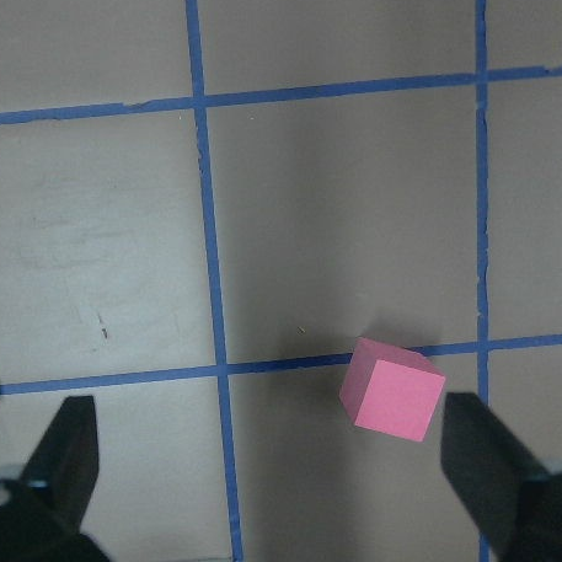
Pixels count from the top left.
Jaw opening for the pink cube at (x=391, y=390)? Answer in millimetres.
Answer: roughly 78 millimetres
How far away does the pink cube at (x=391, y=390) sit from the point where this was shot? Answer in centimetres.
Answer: roughly 46.7 centimetres
